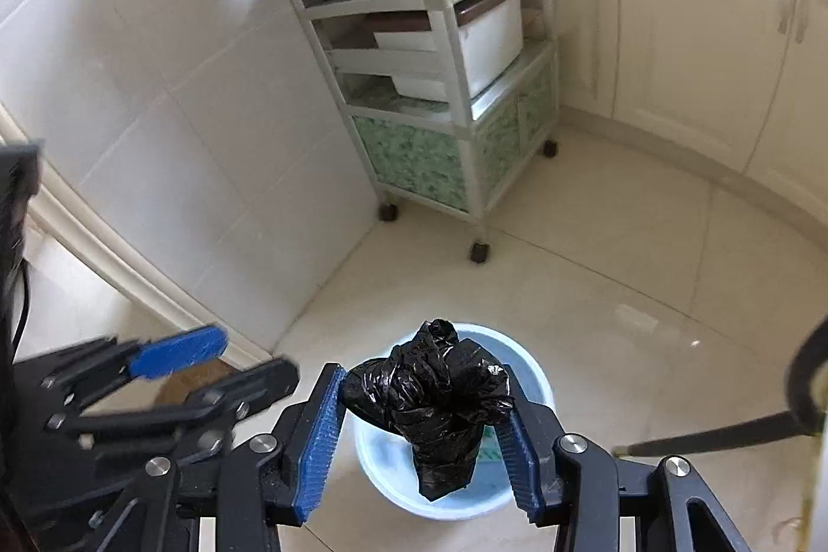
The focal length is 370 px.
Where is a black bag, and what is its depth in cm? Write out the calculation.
Pixel: (437, 388)
Endpoints: (400, 435), (493, 355)
Size in pixels = √((493 − 400)² + (435 − 355)²) = 123 px
True size ≈ 3.7 cm
Distance = focal length × true size ÷ size in pixels = 370 × 3.7 ÷ 123 = 11.1 cm
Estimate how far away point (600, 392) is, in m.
0.630
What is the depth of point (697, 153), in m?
0.731
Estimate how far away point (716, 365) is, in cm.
56.8
